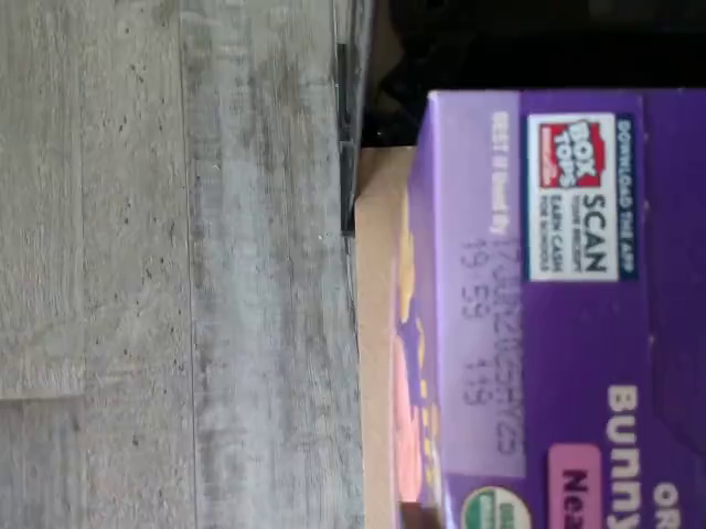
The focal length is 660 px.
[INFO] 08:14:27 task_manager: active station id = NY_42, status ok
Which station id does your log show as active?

NY_42

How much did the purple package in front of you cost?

I can't tell its price from the photo.

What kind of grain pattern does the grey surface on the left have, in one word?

Wood

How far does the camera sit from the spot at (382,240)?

29.9 cm

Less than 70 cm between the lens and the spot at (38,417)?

yes

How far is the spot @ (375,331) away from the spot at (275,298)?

9.1 cm

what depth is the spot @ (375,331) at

29.8 cm

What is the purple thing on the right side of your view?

A cardboard food box

